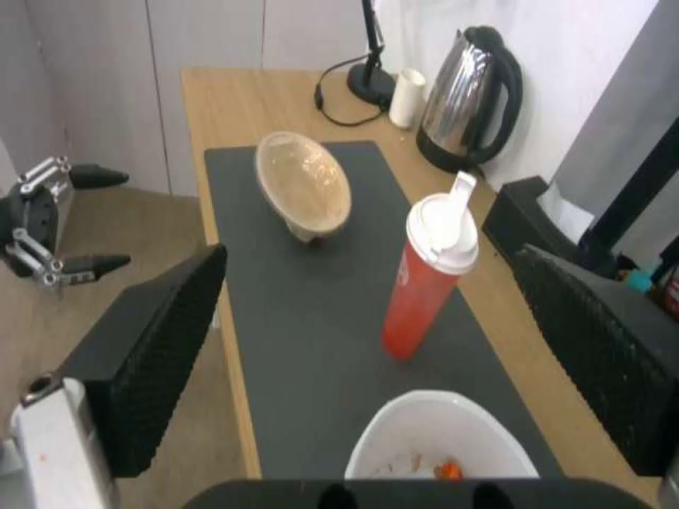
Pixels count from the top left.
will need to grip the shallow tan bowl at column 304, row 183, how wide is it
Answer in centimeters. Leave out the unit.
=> 20.7
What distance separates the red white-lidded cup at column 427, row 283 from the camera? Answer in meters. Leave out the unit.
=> 0.412
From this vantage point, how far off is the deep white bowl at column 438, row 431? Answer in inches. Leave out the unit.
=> 16.4
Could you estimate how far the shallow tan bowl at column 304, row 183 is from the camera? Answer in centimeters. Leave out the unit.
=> 64.8
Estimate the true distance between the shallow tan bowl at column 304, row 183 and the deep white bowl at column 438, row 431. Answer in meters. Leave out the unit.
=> 0.398
